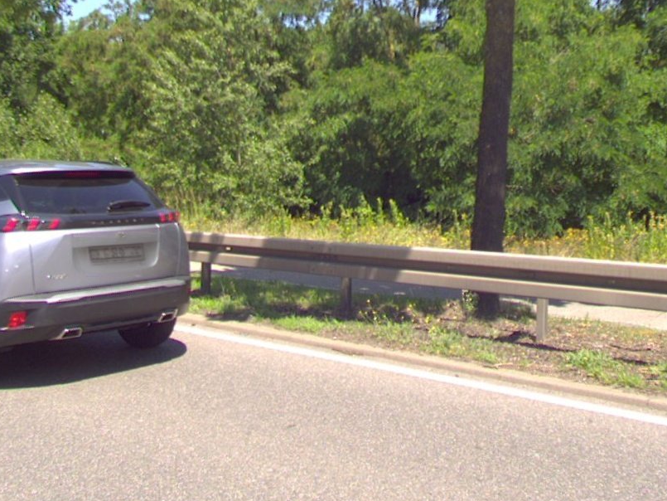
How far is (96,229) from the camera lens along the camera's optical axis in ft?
15.6

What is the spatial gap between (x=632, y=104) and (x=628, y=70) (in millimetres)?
976

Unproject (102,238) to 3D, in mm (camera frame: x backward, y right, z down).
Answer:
(-4606, -1285, -68)

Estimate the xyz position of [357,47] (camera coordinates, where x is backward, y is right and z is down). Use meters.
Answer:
(-25.22, 0.75, -6.12)

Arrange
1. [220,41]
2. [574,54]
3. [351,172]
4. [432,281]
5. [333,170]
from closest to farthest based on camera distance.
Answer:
[432,281] < [574,54] < [220,41] < [351,172] < [333,170]

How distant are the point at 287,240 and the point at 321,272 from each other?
1894 millimetres

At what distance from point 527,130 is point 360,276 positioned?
941cm

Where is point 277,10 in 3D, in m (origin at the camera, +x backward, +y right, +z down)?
(-25.21, -1.74, -7.29)

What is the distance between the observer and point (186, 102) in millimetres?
20281

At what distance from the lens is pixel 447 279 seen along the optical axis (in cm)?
663

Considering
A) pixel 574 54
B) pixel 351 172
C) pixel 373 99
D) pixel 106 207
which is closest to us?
pixel 106 207

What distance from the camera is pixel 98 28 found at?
3211 centimetres

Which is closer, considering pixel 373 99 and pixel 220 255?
pixel 220 255

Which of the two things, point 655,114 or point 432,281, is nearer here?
point 432,281

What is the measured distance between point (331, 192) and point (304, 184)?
2.47 meters

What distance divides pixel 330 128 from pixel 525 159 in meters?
8.91

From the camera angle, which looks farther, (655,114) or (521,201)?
(655,114)

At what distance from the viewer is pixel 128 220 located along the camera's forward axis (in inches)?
185

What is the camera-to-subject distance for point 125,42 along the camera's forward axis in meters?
33.3

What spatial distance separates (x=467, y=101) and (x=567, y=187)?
8.73 ft

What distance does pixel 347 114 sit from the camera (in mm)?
24474

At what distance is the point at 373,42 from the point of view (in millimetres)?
25140

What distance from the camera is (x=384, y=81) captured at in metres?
21.4
